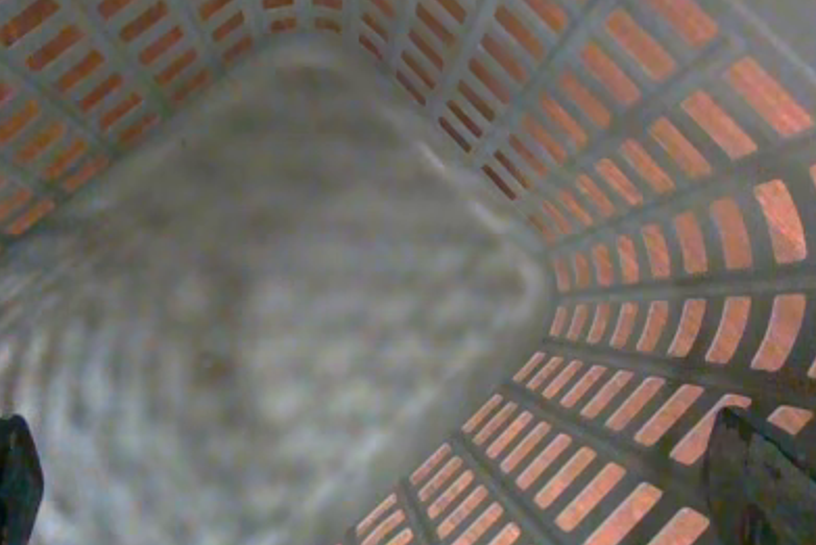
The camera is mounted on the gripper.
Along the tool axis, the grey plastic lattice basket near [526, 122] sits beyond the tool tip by 218 millimeters.
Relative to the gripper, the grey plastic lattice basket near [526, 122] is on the right.
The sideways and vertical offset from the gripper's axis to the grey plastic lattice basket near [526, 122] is 66 millimeters right and 25 millimeters down.
